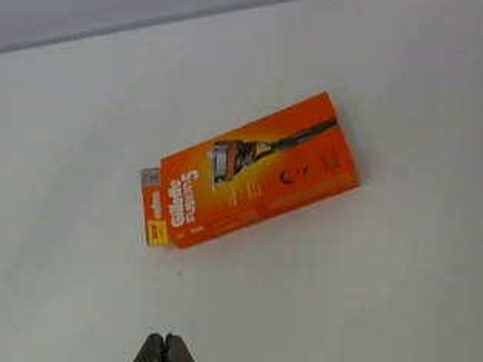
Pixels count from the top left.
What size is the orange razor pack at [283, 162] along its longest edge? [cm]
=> close to 19.6cm
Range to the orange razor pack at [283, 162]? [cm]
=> 54.1cm, roughly.
